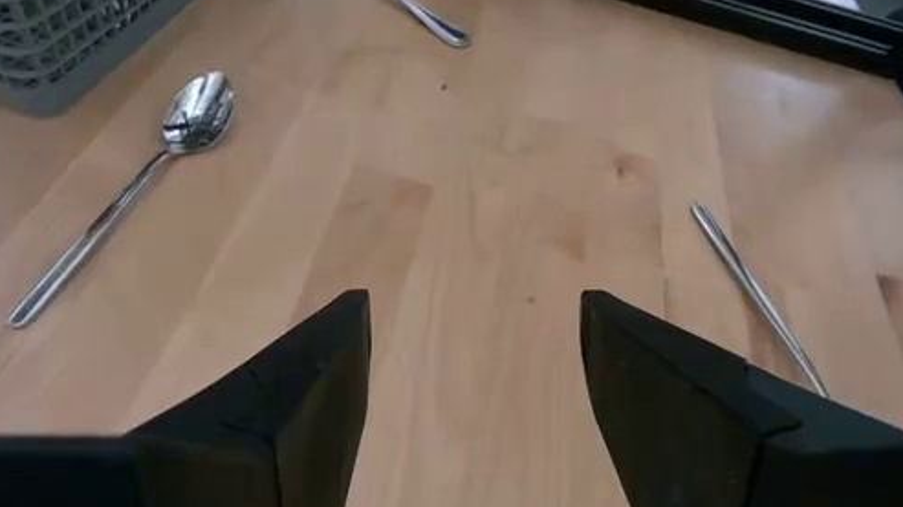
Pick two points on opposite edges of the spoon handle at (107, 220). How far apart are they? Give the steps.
Actual size ≈ 11.7 cm
Edge pixels: (12, 327), (169, 153)
Size in pixels = √((169 - 12)² + (327 - 153)²) = 234 px
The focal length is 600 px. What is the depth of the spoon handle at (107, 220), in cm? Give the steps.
Depth = focal length × actual size / size in pixels = 600 × 11.7 / 234 = 30.0 cm
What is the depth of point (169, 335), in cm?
26.8
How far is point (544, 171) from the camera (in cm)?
38.1
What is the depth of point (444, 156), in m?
0.372
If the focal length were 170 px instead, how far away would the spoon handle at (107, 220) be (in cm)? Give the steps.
Depth = focal length × actual size / size in pixels = 170 × 11.7 / 234 = 8.5 cm
